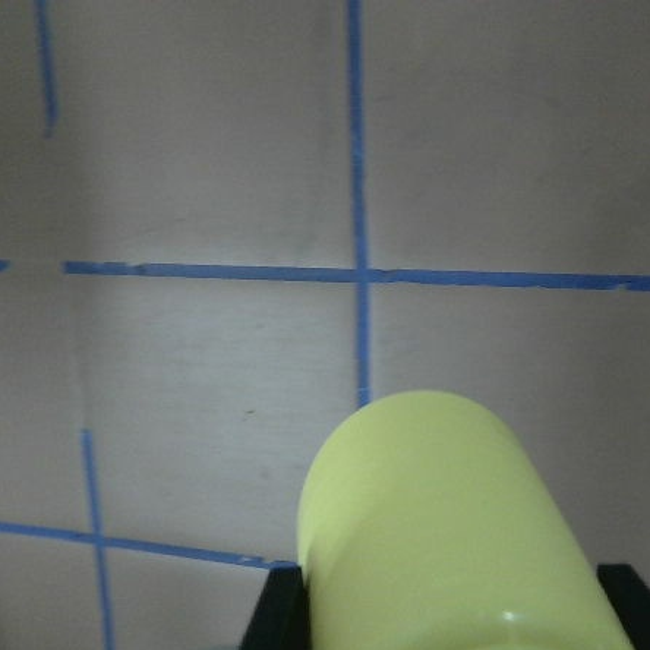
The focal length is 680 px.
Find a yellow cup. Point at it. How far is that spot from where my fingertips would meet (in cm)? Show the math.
Where the fingertips would meet: at (451, 601), depth ≈ 16.0 cm
Yellow cup: at (457, 592), depth ≈ 11.2 cm
Ahead = object depth − fingertip depth = 11.2 − 16.0 = -4.8 cm
Right of the fingertips ≈ -0.2 cm
Down from the fingertips ≈ -2.0 cm
Distance = √(ahead² + right² + down²) = √((-4.8)² + (-0.2)² + (-2.0)²) = 5.2 cm
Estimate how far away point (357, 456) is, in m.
0.161
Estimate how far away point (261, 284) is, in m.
0.507
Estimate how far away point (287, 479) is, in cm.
53.5
